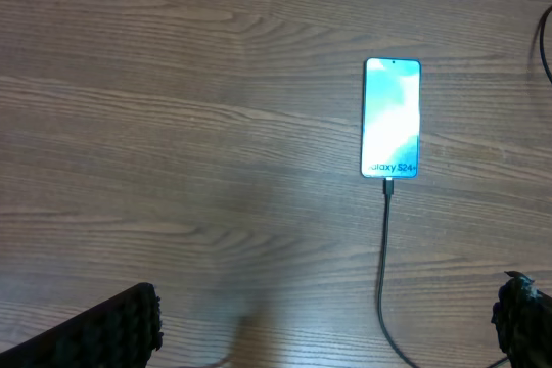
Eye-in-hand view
The image puts the phone at a depth of 17.3 inches.
The phone is approximately 3.0 inches in width.
The actual length of the phone is close to 6.1 inches.
